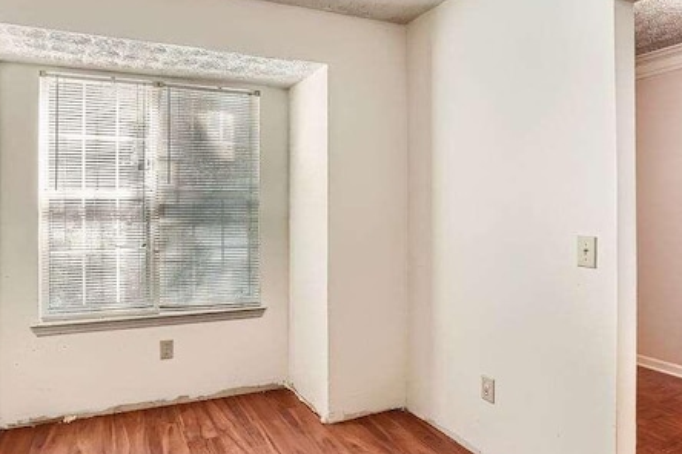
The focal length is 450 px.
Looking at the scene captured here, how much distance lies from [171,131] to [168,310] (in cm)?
118

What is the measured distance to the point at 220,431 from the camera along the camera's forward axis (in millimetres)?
2559

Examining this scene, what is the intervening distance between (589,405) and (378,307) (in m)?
1.20

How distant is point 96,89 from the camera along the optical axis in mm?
2604

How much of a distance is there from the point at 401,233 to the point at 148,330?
173 cm

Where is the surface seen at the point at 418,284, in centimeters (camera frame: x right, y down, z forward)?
(46, 35, 284)

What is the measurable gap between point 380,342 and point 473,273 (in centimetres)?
77

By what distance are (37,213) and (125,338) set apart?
0.92 metres

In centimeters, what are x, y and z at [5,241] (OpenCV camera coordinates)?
(-194, 8, 242)

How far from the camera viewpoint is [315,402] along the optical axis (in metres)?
2.86

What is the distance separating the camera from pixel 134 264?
2776mm

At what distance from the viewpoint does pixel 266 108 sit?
311 centimetres

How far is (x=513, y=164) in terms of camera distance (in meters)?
2.21

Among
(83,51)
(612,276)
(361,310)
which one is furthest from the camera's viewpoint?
(361,310)

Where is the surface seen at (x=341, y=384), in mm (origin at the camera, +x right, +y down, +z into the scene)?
(-9, 938, 2748)

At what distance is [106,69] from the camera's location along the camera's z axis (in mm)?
2594

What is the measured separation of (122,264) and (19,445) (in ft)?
3.57

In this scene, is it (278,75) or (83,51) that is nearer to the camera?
(83,51)

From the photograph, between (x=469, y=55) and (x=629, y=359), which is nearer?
(x=629, y=359)

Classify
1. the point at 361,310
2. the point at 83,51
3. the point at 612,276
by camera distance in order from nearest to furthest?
the point at 612,276 → the point at 83,51 → the point at 361,310

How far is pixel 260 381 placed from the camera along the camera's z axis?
3.16 meters

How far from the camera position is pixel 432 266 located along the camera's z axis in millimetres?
2743

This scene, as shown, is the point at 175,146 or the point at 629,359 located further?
the point at 175,146
